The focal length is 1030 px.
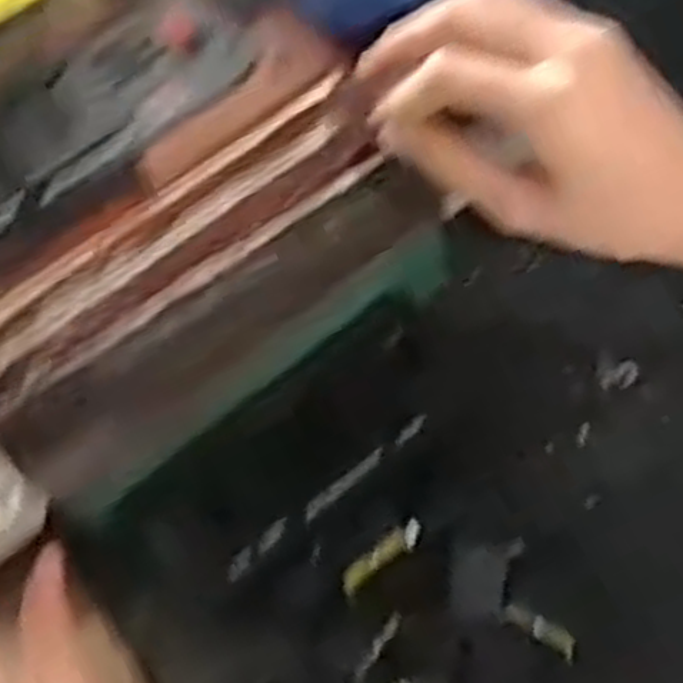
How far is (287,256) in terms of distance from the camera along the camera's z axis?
405 mm

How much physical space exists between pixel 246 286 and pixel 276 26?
0.097 meters

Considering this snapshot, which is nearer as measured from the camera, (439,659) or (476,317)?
(439,659)

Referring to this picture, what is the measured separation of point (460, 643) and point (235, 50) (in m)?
0.234

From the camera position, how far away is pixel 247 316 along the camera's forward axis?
0.405 m

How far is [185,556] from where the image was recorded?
40.1 cm

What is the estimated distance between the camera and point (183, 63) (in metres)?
0.374

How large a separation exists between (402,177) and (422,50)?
0.055 metres

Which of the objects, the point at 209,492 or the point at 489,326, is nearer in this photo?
the point at 209,492

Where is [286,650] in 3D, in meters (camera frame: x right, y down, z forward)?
(-0.021, 0.118, 0.392)

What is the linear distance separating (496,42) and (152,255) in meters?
0.144

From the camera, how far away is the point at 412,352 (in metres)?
0.439

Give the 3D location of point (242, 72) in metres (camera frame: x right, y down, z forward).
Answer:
(-0.035, -0.096, 0.372)

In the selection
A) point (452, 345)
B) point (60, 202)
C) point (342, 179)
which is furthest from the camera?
point (452, 345)

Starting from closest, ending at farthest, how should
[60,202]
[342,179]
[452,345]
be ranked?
[60,202] < [342,179] < [452,345]

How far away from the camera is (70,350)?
378 mm

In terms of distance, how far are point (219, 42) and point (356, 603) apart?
213 millimetres

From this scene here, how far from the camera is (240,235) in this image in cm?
39.6

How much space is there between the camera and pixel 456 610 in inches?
15.46

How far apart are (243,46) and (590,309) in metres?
0.193

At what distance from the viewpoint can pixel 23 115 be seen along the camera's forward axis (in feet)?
1.211

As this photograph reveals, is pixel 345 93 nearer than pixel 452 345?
Yes

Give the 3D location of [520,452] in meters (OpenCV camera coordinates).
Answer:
(0.074, 0.046, 0.427)
